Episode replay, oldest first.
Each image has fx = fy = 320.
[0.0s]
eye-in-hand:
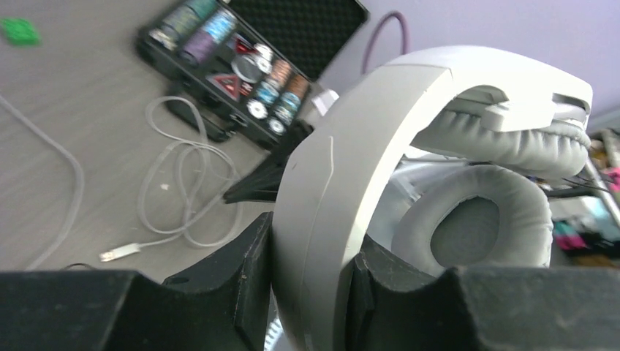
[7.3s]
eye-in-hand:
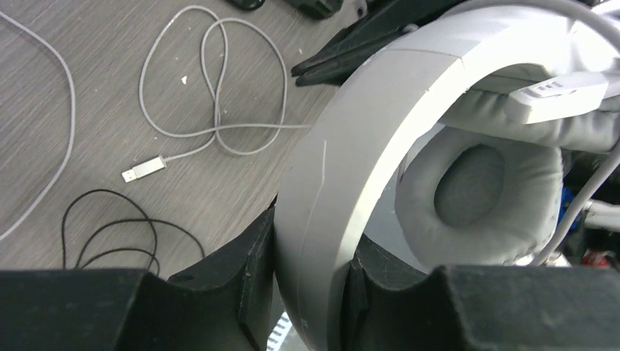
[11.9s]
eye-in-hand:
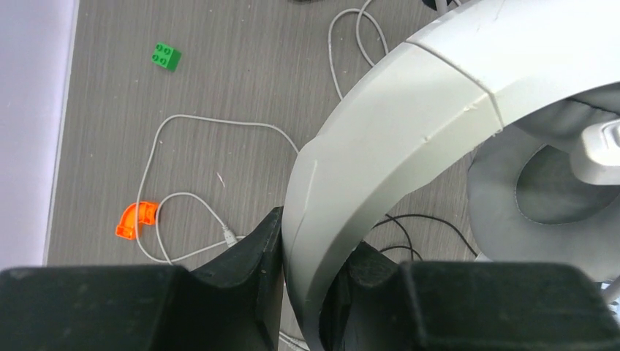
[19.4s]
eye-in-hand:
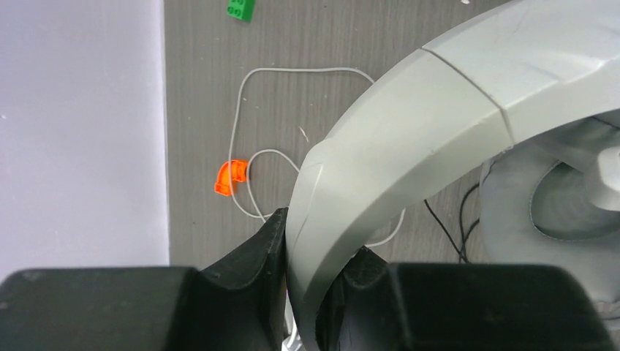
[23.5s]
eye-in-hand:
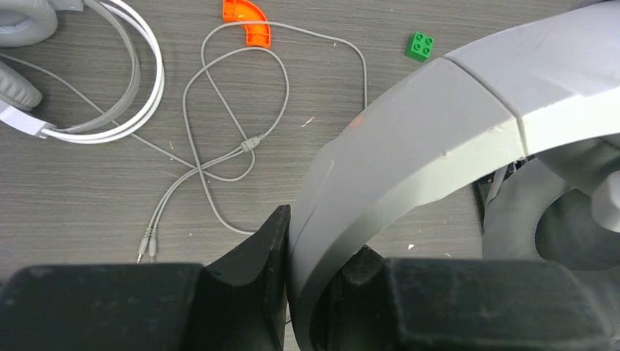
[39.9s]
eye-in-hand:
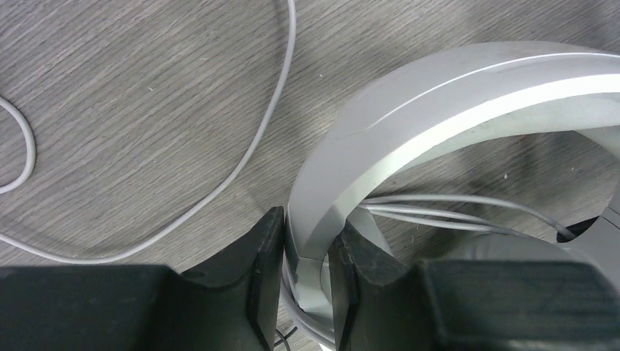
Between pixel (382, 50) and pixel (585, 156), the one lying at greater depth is pixel (585, 156).
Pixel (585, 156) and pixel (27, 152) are 35.8 centimetres apart.
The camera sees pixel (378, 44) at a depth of 17.9 centimetres.
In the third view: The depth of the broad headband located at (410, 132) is 7.2 centimetres.
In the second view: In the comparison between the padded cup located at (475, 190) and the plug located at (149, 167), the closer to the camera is the padded cup.
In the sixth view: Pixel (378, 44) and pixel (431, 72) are 9.1 centimetres apart.
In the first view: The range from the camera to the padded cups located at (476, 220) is 19.3 centimetres.
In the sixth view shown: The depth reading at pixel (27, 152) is 18.1 centimetres.
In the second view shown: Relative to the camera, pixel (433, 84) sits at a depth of 8.9 centimetres.
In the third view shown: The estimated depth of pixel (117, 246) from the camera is 52.5 centimetres.
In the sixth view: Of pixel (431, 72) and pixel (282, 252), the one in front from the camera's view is pixel (431, 72).
